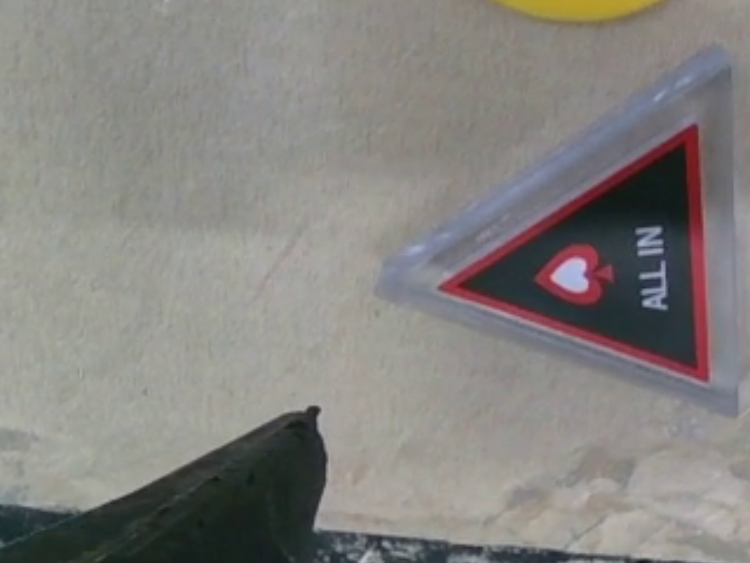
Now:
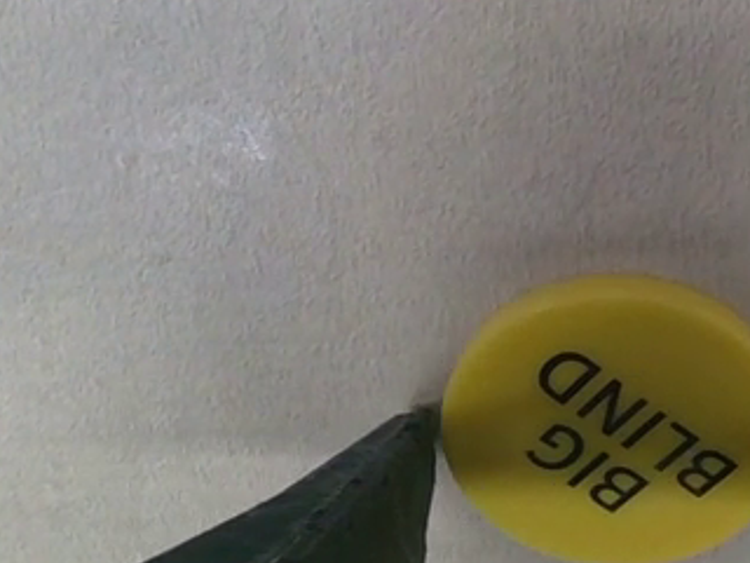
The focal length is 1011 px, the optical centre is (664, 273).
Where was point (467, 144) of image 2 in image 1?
out of view
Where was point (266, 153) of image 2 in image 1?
out of view
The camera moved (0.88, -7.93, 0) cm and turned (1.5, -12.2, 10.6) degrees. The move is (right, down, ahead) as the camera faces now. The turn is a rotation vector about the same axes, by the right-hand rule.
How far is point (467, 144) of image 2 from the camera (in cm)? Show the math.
Same point in image 1: out of view, so can't triangulate
Depth: about 12.6 cm
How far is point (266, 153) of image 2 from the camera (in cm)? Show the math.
Same point in image 1: out of view, so can't triangulate
Depth: about 12.7 cm
